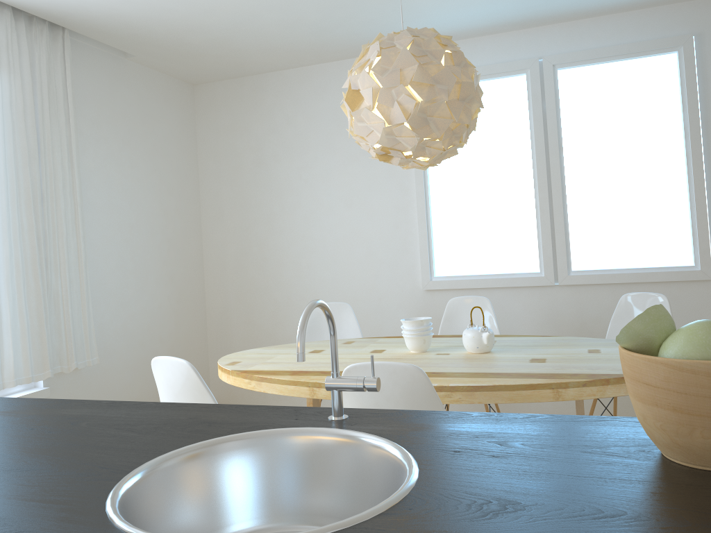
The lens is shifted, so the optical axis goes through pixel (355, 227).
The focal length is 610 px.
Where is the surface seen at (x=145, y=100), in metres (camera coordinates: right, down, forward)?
(-1.58, -0.96, 4.61)

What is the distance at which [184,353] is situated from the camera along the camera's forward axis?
4.85 metres

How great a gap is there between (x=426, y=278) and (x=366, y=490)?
3598 mm

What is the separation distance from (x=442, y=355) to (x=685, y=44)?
2716 millimetres

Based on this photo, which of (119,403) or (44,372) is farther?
(44,372)

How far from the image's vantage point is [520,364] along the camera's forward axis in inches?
98.6

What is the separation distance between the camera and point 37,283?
11.3 feet

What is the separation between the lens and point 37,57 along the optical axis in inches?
142

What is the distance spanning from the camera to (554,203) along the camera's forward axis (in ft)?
13.8

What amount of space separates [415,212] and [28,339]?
8.68 ft

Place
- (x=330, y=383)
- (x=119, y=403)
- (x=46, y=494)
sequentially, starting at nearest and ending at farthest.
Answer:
(x=46, y=494)
(x=330, y=383)
(x=119, y=403)

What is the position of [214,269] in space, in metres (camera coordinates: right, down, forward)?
(-1.18, 0.35, 5.15)

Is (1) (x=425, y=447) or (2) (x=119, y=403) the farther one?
(2) (x=119, y=403)

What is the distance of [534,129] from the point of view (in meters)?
4.25

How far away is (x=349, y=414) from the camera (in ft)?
3.60

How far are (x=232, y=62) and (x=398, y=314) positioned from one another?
2290 mm

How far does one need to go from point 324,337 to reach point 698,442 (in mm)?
3230

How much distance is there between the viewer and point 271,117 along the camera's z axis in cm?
499

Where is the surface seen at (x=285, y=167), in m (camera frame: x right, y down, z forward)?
(-0.57, -0.48, 4.94)

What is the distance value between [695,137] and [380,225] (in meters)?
2.19

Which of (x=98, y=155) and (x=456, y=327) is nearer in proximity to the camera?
(x=456, y=327)

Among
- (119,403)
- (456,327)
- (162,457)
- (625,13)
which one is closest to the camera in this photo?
(162,457)

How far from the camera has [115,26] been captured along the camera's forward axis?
3815 mm
